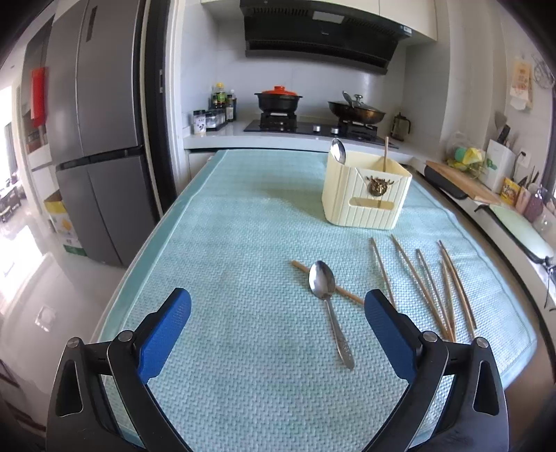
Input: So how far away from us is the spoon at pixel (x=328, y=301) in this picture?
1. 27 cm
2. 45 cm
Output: 1.
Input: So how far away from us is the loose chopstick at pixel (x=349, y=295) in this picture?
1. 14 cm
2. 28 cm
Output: 2.
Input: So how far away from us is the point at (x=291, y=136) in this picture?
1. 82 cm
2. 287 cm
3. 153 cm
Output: 1.
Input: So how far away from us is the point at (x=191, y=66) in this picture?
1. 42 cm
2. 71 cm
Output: 2.
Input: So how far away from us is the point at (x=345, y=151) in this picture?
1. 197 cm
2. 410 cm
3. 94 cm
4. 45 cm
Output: 4.
